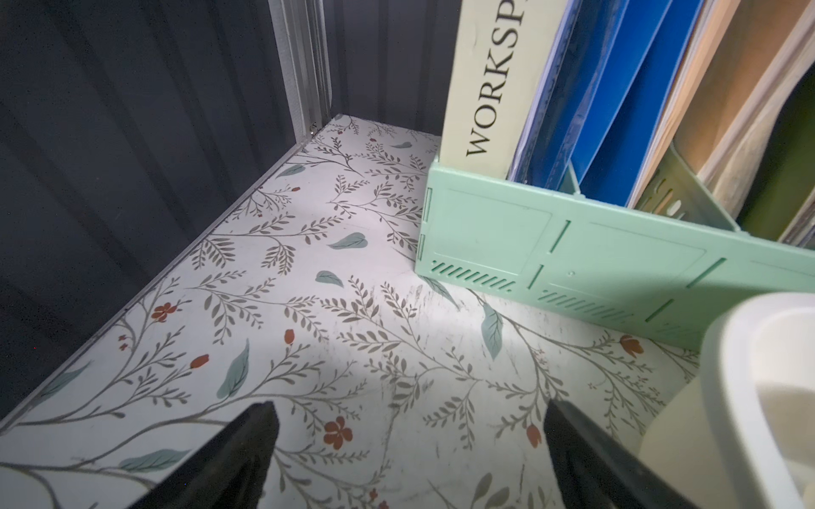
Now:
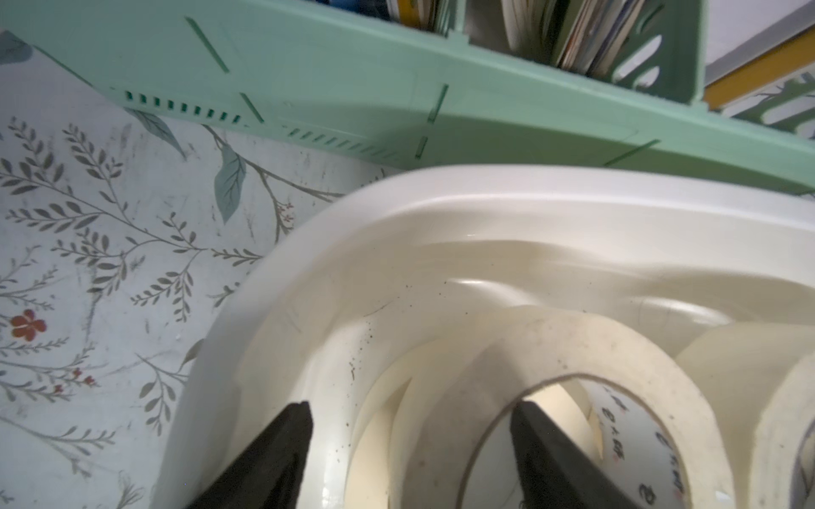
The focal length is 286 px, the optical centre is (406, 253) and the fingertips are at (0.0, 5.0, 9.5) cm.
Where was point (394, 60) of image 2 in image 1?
[693, 243]
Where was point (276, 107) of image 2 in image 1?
[556, 276]
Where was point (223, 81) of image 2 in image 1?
[537, 256]
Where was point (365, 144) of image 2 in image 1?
[607, 307]
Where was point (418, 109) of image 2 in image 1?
[685, 277]
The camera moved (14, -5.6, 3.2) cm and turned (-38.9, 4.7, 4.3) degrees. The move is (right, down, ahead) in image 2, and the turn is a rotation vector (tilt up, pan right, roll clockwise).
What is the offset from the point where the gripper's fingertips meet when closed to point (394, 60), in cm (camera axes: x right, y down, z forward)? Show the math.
Same point in image 1: (693, 243)
Lens distortion: small
With the camera's turn undone = (693, 243) rotated by (38.9, -4.7, -4.3) degrees = (724, -13)
Shift in x = 724 - 394 = 330 px
Pixels from centre = 724 - 406 = 318 px
Depth = (focal length * move right - pixels from centre * move ahead) / shift = (286 * 14 - 318 * 3.2) / 330 = (4004 - 1017.6) / 330 = 2986.4 / 330 = 9.0 cm
Right of the camera ≈ -0.4 cm
Down from the camera ≈ -5.7 cm
From the fingertips = (right, down, depth) - fingertips = (-0.4, -5.7, 9.0) - (0.0, 5.0, 9.5) = (-0.4, -10.7, -0.5) cm
Between the fingers? no
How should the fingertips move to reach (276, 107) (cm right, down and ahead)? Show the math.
Same point in image 1: (556, 276)
Lens distortion: small
With the camera's turn undone = (556, 276) rotated by (38.9, -4.7, -4.3) degrees = (548, 48)
Shift in x = 548 - 276 = 272 px
Pixels from centre = 548 - 406 = 142 px
Depth = (focal length * move right - pixels from centre * move ahead) / shift = (286 * 14 - 142 * 3.2) / 272 = (4004 - 454.4) / 272 = 3549.6 / 272 = 13.0 cm
Right of the camera ≈ -6.0 cm
Down from the camera ≈ -6.3 cm
From the fingertips = (right, down, depth) - fingertips = (-6.0, -6.3, 13.0) - (0.0, 5.0, 9.5) = (-6.0, -11.3, 3.5) cm
Between the fingers? no
